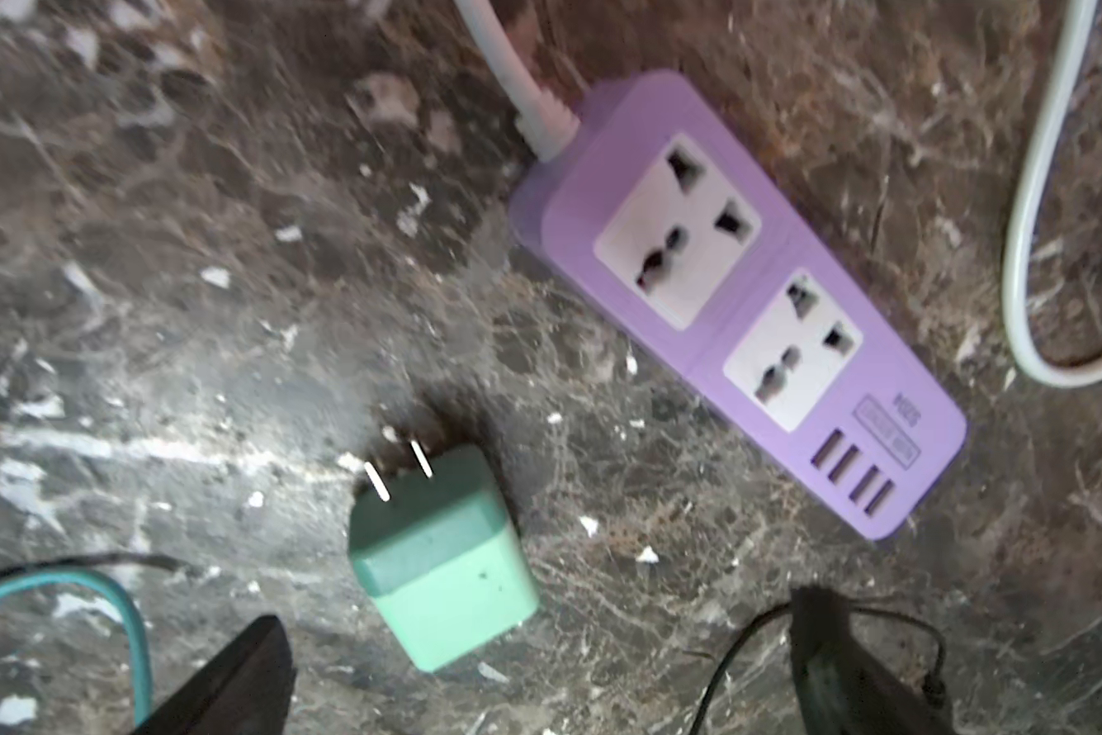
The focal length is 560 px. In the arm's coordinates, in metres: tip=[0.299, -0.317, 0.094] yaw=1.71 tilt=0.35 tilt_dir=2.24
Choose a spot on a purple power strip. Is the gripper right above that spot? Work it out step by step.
Purple power strip: pixel (878, 438)
Where the gripper would land: (463, 440)
Error right in the image ~ 0.124 m
Error up in the image ~ -0.004 m
Image right, in the arm's axes = (cos(yaw), sin(yaw)) = (cos(1.71), sin(1.71)) = (-0.139, 0.990)
Image up, in the arm's axes = (-sin(yaw), cos(yaw)) = (-0.990, -0.139)
Move = error right * image right + error up * image up = 0.124 * (-0.139, 0.990) + (-0.004) * (-0.990, -0.139) = (-0.013, 0.123) m
Goal = tip + move = (0.299, -0.317) + (-0.013, 0.123) = (0.286, -0.194) m
Distance to move = sqrt((-0.013)**2 + 0.123**2) = 0.124 m
Lined up (within 0.02 m)? 0.124 >= 0.02, so no
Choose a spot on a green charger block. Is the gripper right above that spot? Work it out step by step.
Green charger block: pixel (432, 544)
Where the gripper would land: (463, 440)
Error right in the image ~ -0.012 m
Error up in the image ~ -0.015 m
Image right, in the arm's axes = (cos(yaw), sin(yaw)) = (cos(1.71), sin(1.71)) = (-0.139, 0.990)
Image up, in the arm's axes = (-sin(yaw), cos(yaw)) = (-0.990, -0.139)
Move = error right * image right + error up * image up = -0.012 * (-0.139, 0.990) + (-0.015) * (-0.990, -0.139) = (0.017, -0.010) m
Goal = tip + move = (0.299, -0.317) + (0.017, -0.010) = (0.316, -0.327) m
Distance to move = sqrt(0.017**2 + (-0.010)**2) = 0.01972 m
Lined up (within 0.02 m)? 0.01972 < 0.02, so yes
